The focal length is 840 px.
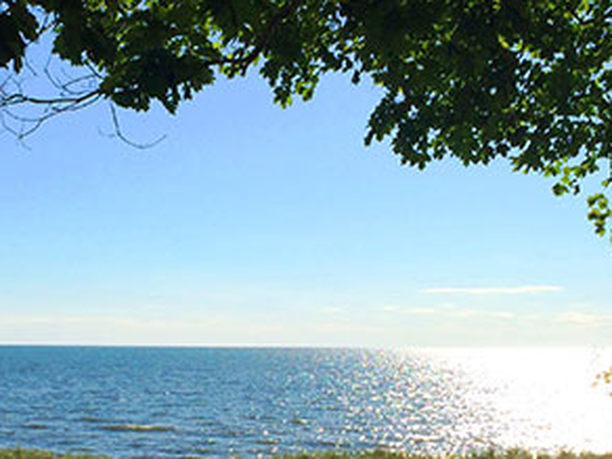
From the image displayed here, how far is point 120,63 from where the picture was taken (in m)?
5.98

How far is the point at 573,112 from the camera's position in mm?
8626

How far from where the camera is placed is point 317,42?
25.2ft

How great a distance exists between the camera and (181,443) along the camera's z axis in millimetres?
63723

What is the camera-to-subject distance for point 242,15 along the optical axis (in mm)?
4498

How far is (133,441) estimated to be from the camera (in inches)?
2536

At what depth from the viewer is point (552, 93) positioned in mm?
8192

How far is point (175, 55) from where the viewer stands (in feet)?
17.9

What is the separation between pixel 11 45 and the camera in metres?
3.82

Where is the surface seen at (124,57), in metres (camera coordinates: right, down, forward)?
(-1.27, -1.17, 5.94)

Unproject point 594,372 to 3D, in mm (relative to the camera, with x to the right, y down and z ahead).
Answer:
(3443, 1751, 10397)

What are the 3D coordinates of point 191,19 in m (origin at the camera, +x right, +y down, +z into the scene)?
(-0.71, -1.25, 5.30)
